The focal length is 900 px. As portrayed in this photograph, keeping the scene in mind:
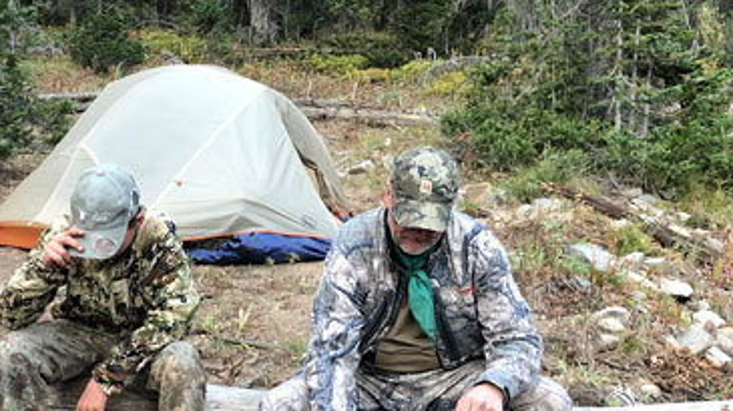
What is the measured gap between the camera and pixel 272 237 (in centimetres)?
738

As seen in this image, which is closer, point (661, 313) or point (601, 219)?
point (661, 313)

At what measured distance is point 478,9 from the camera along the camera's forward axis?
63.7ft

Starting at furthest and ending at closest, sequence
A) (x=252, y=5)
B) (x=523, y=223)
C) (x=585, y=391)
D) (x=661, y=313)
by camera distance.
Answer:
(x=252, y=5) > (x=523, y=223) > (x=661, y=313) > (x=585, y=391)

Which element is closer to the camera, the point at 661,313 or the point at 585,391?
the point at 585,391

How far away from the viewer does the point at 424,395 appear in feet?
10.6

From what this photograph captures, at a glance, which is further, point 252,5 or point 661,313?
point 252,5

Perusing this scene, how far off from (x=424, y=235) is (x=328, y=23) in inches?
761

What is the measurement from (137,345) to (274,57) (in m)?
15.6

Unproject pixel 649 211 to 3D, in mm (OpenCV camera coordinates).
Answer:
(2504, 67, 8221)

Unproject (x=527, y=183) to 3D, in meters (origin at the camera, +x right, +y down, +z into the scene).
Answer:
(1.54, -0.20, 8.85)

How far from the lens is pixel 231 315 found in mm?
5966

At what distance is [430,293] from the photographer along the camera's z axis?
325cm

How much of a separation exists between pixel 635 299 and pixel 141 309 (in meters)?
3.72

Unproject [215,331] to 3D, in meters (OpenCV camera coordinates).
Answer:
(-0.93, 0.78, 5.49)

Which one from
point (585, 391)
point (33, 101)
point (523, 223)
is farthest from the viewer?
point (33, 101)

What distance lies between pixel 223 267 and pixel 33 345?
373cm

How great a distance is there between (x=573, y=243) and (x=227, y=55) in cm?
1205

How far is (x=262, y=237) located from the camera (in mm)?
7345

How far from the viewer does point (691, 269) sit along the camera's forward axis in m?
7.04

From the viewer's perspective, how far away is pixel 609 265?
660 centimetres

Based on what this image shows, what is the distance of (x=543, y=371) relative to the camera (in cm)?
490

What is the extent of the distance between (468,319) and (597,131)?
6552 millimetres
